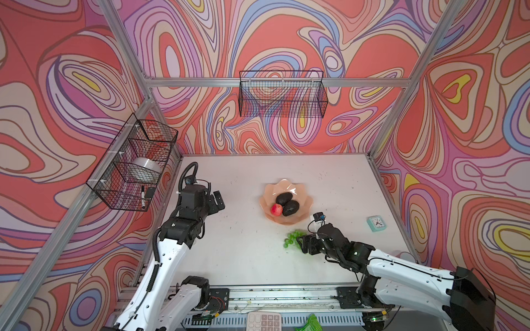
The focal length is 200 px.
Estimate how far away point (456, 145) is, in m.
0.716
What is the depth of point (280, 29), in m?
0.797
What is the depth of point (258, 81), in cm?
90.0
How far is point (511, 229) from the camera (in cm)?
55.3
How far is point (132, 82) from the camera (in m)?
0.852
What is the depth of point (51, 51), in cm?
52.7
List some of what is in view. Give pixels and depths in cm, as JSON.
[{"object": "silver tape roll", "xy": [148, 163], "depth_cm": 74.9}]
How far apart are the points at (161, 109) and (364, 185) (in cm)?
113.4
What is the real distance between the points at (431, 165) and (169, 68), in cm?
117.5
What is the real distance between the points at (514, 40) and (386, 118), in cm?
54.9
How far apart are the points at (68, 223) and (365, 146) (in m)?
1.385
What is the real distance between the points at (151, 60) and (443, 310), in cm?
126.5
